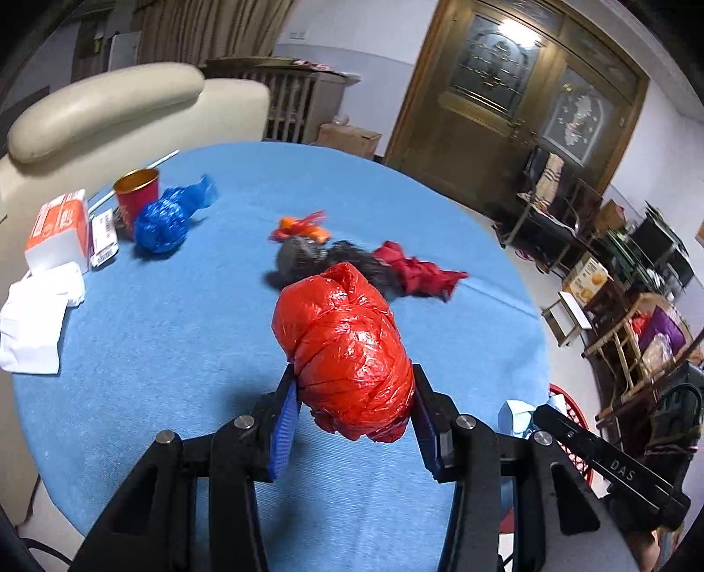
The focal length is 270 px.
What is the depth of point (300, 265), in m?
0.256
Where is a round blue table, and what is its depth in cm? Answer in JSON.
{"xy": [175, 330], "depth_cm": 21.9}
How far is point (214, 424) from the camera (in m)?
0.176
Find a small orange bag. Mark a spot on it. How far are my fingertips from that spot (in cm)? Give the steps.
Where the fingertips would meet: pixel (350, 372), depth ≈ 13.1 cm
Small orange bag: pixel (304, 226), depth ≈ 32.6 cm
Ahead = object depth - fingertip depth = 32.6 - 13.1 = 19.5 cm
Right of the fingertips ≈ -5.8 cm
Down from the fingertips ≈ -12.9 cm
Distance = √(ahead² + right² + down²) = √(19.5² + (-5.8)² + (-12.9)²) = 24.1 cm
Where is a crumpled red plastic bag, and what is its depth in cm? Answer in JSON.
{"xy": [347, 352], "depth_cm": 9.3}
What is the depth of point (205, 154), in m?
0.506
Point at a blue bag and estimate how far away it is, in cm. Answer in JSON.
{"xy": [164, 219], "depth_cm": 24.1}
